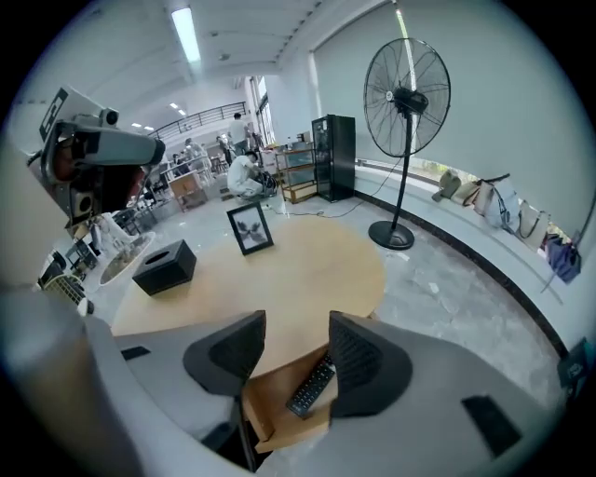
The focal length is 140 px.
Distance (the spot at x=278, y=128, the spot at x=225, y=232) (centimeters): 354
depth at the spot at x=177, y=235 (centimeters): 176
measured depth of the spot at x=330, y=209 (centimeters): 169
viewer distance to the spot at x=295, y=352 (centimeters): 22
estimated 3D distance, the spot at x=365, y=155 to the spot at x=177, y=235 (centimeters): 301
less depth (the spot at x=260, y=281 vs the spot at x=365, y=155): spot at x=260, y=281
